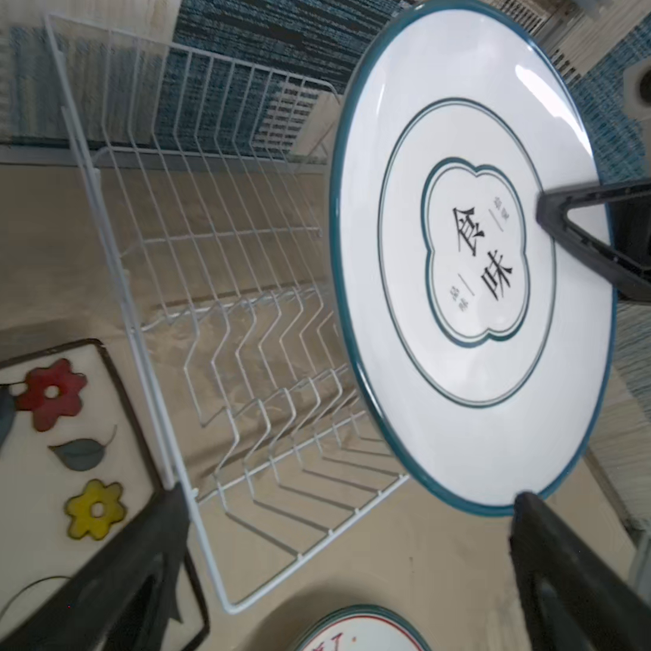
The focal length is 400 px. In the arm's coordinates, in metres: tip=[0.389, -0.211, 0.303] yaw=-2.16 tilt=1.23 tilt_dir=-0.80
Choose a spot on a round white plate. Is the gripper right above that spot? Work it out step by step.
Round white plate: at (475, 317)
Where the gripper would land: (145, 602)
Offset right in the image ≈ 0.066 m
Offset up in the image ≈ 0.083 m
Image right, in the arm's axes = (cos(yaw), sin(yaw)) = (cos(-2.16), sin(-2.16)) = (-0.556, -0.831)
Image up, in the arm's axes = (-sin(yaw), cos(yaw)) = (0.831, -0.556)
Move = offset right · image right + offset up · image up = 0.066 · (-0.556, -0.831) + 0.083 · (0.831, -0.556) = (0.032, -0.101) m
Target = tip + move = (0.389, -0.211) + (0.032, -0.101) = (0.421, -0.312) m
Distance to move = √(0.032² + (-0.101)²) = 0.106 m
Lined up (within 0.02 m)? 0.106 ≥ 0.02, so no
